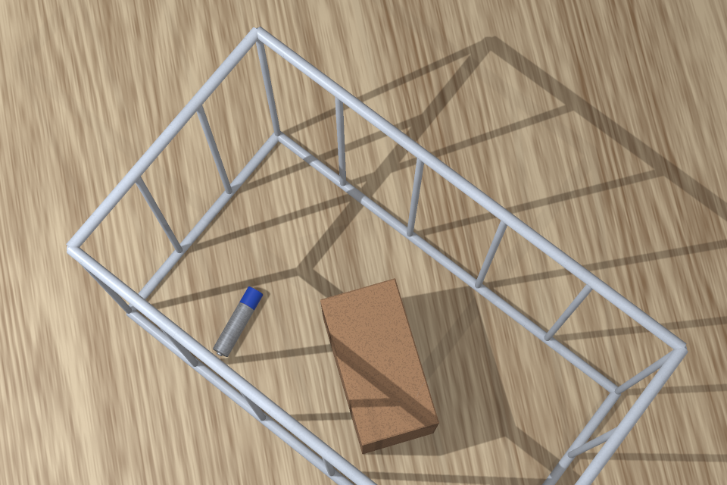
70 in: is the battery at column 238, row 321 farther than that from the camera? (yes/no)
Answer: no
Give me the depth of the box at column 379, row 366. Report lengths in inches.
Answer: 28.8
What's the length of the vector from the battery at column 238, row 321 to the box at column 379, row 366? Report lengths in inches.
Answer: 4.1
